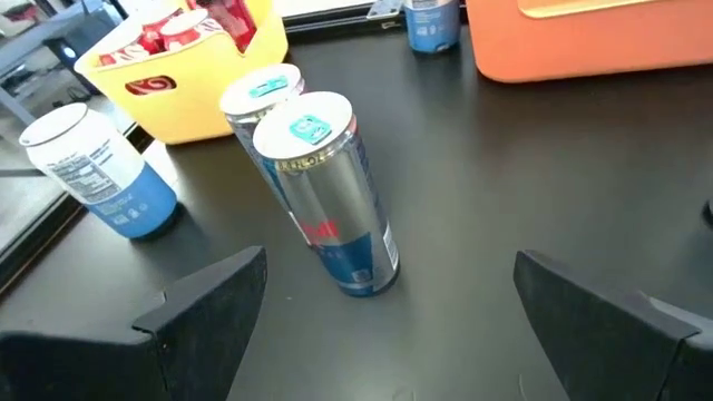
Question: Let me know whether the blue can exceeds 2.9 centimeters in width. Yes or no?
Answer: yes

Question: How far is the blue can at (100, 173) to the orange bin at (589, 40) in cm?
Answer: 44.1

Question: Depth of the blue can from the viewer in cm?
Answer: 30.2

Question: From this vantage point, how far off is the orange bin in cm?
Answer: 31.8

